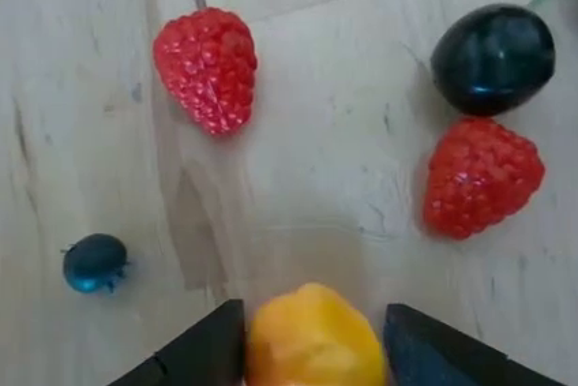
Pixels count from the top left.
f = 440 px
### Before I do anything, I need to know how wide the blueberry at 96,262 is. Measure in centimetres.
1.5

### How far off is the dark berry at 494,57 from the yellow-orange fruit at 314,362 (centimetres)?
7.2

### How far away from the viewer does the blueberry at 96,262 sit (centimetres)?
10.2

